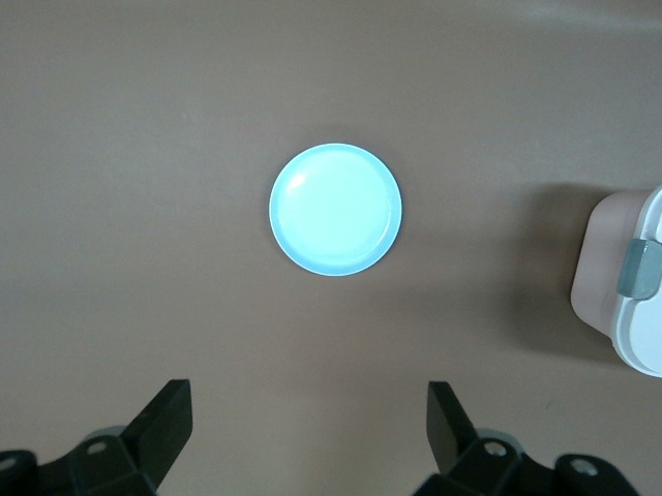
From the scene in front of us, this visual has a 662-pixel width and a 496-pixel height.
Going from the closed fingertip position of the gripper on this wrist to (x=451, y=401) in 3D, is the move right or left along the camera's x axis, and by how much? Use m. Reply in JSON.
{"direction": "right", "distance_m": 0.048}

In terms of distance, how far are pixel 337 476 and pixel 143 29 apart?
73.1 centimetres

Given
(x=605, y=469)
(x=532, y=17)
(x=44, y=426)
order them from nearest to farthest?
(x=605, y=469)
(x=532, y=17)
(x=44, y=426)

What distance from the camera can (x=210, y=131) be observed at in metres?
0.570

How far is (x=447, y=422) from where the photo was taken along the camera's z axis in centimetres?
12.0

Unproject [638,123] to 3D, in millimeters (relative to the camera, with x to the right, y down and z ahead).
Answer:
(433, -184, 565)

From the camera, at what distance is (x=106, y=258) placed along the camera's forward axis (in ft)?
1.957

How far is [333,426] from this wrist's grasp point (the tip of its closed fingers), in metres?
0.513

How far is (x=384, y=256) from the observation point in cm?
59.4

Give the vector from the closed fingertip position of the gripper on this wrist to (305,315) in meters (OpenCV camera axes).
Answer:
(-0.033, 0.033, 0.442)

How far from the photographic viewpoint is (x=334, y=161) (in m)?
0.566

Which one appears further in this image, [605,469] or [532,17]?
[532,17]

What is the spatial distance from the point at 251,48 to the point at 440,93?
27.1 centimetres

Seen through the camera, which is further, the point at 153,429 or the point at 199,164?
the point at 199,164

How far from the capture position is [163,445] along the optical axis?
12.8cm

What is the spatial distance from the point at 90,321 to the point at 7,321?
128 mm

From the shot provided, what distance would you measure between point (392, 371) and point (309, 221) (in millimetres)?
263

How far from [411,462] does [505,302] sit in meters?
0.297

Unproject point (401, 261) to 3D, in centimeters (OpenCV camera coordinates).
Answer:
(10.0, 1.4, 59.5)

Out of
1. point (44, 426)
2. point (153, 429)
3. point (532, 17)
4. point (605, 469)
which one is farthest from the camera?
point (44, 426)

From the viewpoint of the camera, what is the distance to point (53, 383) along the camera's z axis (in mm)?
624

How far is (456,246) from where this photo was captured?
1.941ft

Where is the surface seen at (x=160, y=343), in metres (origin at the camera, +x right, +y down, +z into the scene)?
(-0.267, 0.140, 0.614)

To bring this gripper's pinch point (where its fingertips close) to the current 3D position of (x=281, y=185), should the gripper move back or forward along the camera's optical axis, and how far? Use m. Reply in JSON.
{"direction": "forward", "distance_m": 0.405}

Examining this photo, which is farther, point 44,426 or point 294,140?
point 44,426

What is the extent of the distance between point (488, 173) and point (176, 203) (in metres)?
0.456

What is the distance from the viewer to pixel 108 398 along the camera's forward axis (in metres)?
0.627
